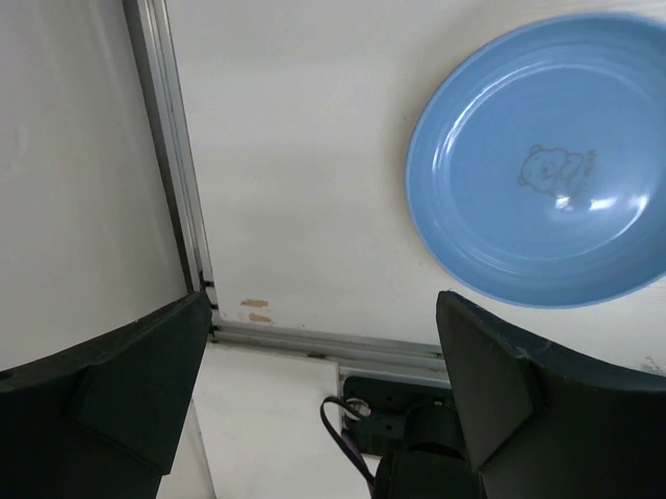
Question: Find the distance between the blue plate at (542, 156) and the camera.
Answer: 29.3 cm.

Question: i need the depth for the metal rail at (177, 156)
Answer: 40.7 cm.

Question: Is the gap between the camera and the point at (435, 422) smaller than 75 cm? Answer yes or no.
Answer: Yes.

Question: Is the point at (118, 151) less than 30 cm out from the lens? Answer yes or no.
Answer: No.

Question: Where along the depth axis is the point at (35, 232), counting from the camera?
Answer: 32.3 cm.

